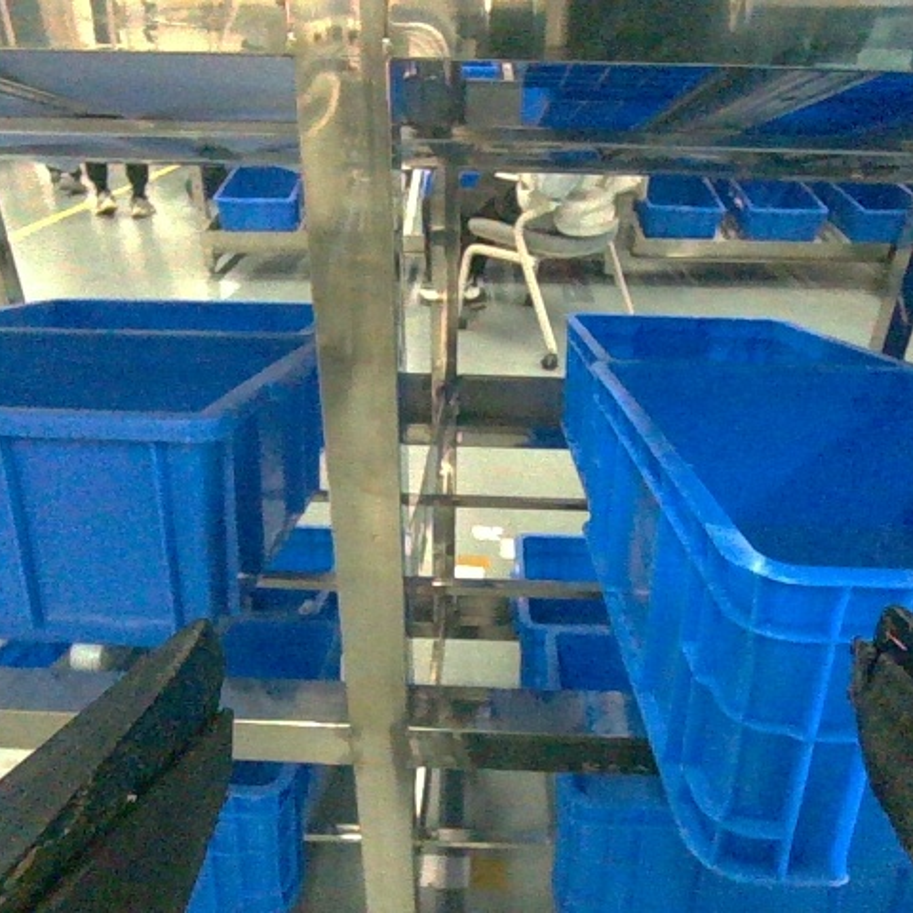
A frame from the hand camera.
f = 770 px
> How far are you from the blue tray at <721, 600>? Measure from the fingertips.
25.6 cm.
